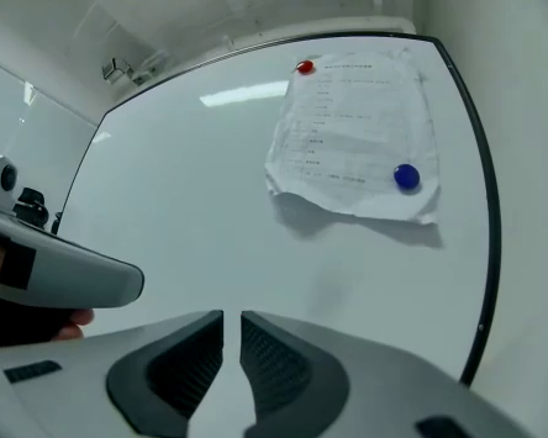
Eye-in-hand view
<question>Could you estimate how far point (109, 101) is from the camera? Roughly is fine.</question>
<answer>Around 177 cm</answer>
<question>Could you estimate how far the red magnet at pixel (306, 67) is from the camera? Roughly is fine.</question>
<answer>Around 28 cm</answer>
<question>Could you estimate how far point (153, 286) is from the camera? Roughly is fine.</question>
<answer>Around 24 cm</answer>
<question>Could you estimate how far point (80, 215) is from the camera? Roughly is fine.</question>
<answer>Around 39 cm</answer>
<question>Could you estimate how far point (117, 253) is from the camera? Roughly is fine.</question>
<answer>Around 29 cm</answer>
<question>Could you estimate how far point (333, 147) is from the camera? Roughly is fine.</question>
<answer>Around 23 cm</answer>
